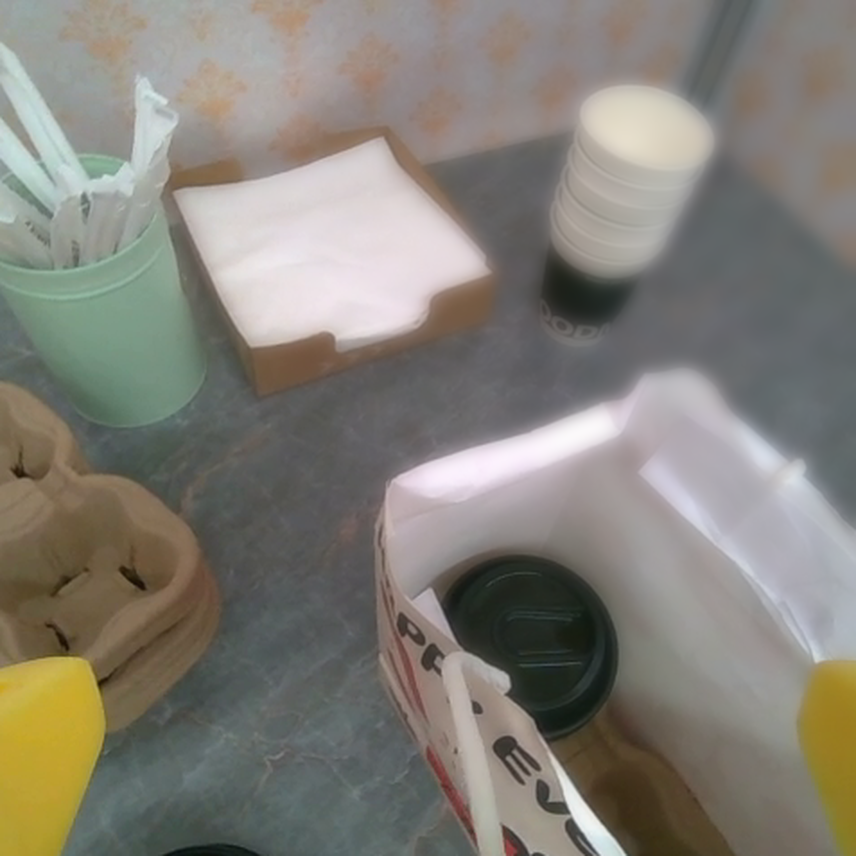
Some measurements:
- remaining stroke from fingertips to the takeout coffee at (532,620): 0.19 m
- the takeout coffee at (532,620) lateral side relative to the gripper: right
